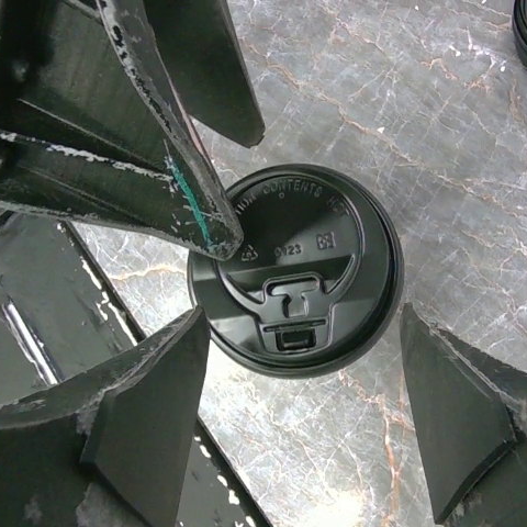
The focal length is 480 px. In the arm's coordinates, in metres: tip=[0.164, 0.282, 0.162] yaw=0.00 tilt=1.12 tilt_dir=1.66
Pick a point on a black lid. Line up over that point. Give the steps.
Black lid: pixel (299, 296)
Going straight down, the gripper lands at: (318, 327)
Offset right in the image ≈ -0.007 m
Offset up in the image ≈ 0.012 m
Image right, in the arm's axes = (cos(yaw), sin(yaw)) = (cos(0.00), sin(0.00)) = (1.000, 0.000)
Image up, in the arm's axes = (-sin(yaw), cos(yaw)) = (0.000, 1.000)
Move = offset right · image right + offset up · image up = -0.007 · (1.000, 0.000) + 0.012 · (0.000, 1.000) = (-0.007, 0.012) m
New position = tip + move = (0.164, 0.282) + (-0.007, 0.012) = (0.157, 0.294) m
Distance to move = √((-0.007)² + 0.012²) = 0.014 m
Already lined up (within 0.02 m)? 0.014 < 0.02, so yes
